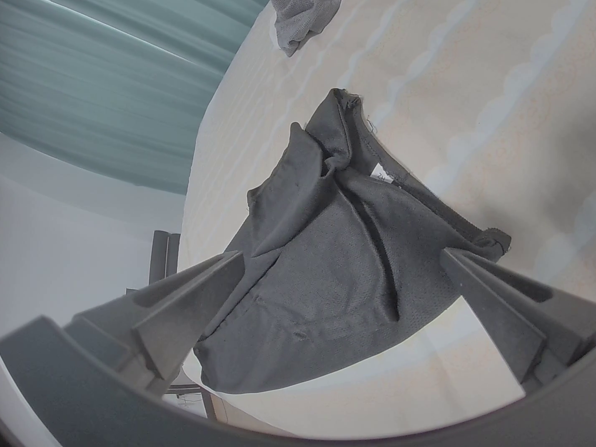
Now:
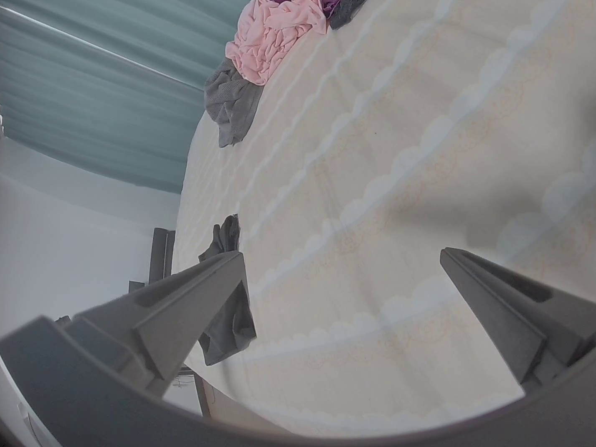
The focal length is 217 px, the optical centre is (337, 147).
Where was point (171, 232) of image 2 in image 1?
[173, 234]
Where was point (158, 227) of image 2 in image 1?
[158, 230]
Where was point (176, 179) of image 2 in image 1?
[179, 177]
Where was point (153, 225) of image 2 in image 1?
[153, 228]
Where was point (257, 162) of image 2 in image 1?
[382, 9]
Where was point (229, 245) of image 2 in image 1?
[344, 121]
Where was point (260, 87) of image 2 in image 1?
out of view
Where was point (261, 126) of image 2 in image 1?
out of view
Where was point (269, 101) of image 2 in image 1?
out of view
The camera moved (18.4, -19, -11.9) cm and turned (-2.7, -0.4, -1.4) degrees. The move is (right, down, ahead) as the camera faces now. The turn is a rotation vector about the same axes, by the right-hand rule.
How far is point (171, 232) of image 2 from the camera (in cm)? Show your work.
In image 1: (173, 234)
Lens distortion: too large to triangulate
Depth by eye ≈ 204.4 cm
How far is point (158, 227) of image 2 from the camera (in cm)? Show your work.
In image 1: (158, 230)
Lens distortion: too large to triangulate
Depth by eye ≈ 194.6 cm
